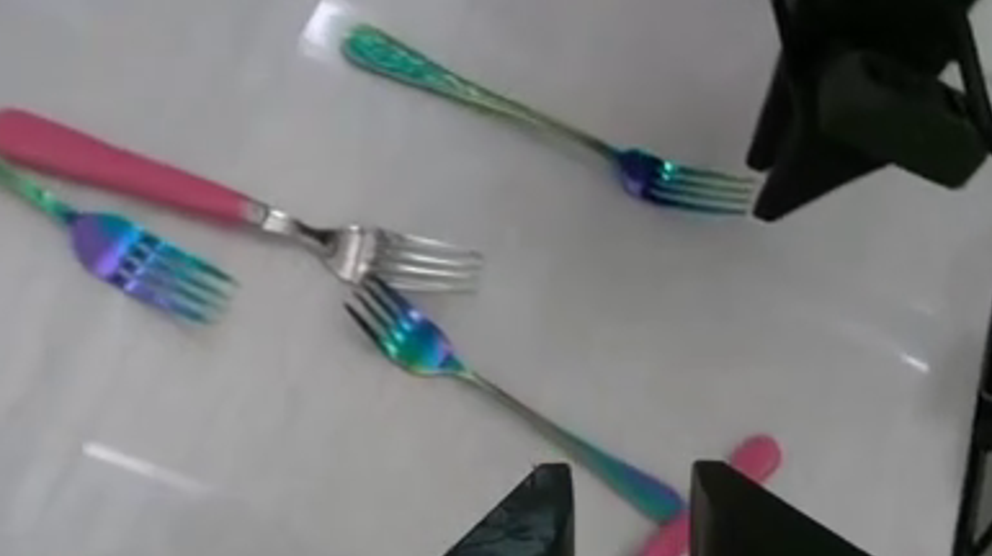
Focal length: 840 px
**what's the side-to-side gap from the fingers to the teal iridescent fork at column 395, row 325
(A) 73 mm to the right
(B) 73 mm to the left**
(B)

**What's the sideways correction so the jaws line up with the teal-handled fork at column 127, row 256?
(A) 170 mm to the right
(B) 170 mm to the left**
(B)

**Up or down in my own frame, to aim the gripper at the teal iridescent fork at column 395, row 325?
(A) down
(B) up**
(A)

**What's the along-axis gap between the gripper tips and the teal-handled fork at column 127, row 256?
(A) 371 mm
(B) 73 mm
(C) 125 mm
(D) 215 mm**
(D)

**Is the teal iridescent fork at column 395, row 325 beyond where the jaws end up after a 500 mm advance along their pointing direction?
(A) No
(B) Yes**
(A)

